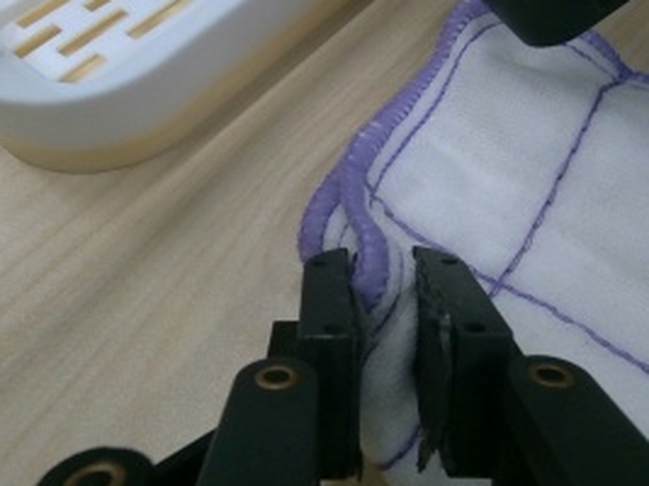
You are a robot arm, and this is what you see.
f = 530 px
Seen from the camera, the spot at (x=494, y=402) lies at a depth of 70 mm.
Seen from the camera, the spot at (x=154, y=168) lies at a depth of 137 mm.
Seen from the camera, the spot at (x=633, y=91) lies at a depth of 137 mm.
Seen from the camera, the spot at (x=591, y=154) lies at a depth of 119 mm.
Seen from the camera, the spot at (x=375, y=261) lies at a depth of 96 mm.
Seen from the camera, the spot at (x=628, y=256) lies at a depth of 101 mm.
